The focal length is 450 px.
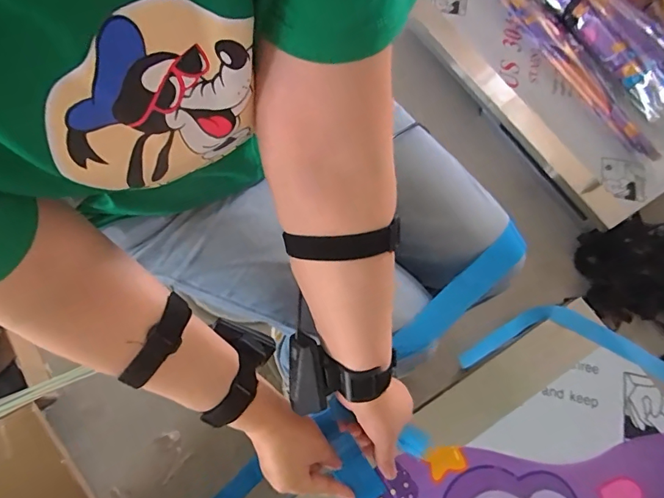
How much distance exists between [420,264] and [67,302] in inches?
14.83

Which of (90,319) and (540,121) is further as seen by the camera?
(540,121)

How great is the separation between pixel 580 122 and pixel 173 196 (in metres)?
0.943

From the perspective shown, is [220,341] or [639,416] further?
[639,416]

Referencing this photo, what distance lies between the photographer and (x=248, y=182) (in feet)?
1.536

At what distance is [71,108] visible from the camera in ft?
0.758

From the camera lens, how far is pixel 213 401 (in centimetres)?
40.8

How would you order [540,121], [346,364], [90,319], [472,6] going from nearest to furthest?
[90,319] → [346,364] → [540,121] → [472,6]

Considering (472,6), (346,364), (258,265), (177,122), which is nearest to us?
(177,122)

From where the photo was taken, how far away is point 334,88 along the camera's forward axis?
0.264m

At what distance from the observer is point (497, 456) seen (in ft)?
1.625

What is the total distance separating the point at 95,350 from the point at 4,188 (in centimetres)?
14.5

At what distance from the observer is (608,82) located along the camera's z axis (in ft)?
3.323

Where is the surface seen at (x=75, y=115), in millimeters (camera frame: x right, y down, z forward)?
(-134, -69, 236)

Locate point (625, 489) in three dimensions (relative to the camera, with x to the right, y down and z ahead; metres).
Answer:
(0.316, 0.259, 0.485)

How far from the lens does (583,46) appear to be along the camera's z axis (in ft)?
3.383

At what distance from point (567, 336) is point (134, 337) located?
475mm

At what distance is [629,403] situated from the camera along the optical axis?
20.18 inches

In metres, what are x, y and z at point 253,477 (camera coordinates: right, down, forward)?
(-0.152, 0.439, 0.864)

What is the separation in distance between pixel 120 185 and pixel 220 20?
5.39 inches

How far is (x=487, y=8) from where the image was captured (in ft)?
3.675

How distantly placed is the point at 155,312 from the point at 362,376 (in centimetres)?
18.5

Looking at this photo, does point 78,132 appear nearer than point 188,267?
Yes
